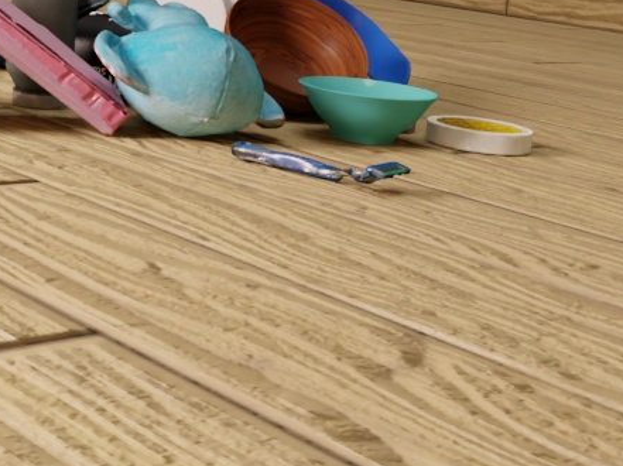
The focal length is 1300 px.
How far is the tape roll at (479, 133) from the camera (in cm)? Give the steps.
Opposite edges: (425, 130), (533, 142)
Actual span across the view: about 9.8 cm
Span in pixels = sqrt((533 - 425)^2 + (142 - 130)^2) = 109 px
Depth = focal length * actual span / span in pixels = 1300 * 9.8 / 109 = 116.9 cm
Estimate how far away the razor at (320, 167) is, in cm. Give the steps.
Opposite edges: (231, 150), (408, 174)
Actual span across the view: about 13.2 cm
Span in pixels = sqrt((408 - 231)^2 + (174 - 150)^2) = 179 px
Depth = focal length * actual span / span in pixels = 1300 * 13.2 / 179 = 95.9 cm
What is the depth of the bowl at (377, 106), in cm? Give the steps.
Opposite edges: (300, 84), (437, 97)
Actual span across the view: about 12.1 cm
Span in pixels = sqrt((437 - 300)^2 + (97 - 84)^2) = 138 px
Depth = focal length * actual span / span in pixels = 1300 * 12.1 / 138 = 114.0 cm
